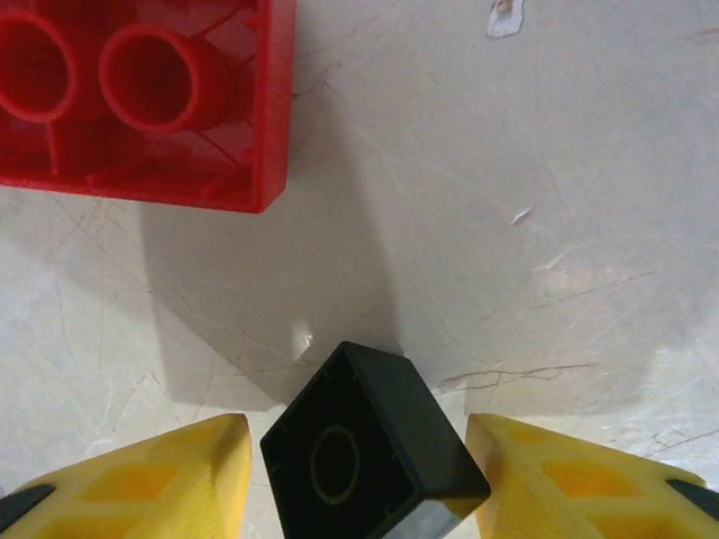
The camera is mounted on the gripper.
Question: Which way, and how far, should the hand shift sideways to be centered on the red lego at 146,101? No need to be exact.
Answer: 3 cm left

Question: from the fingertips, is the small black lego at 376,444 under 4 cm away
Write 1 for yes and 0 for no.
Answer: 1

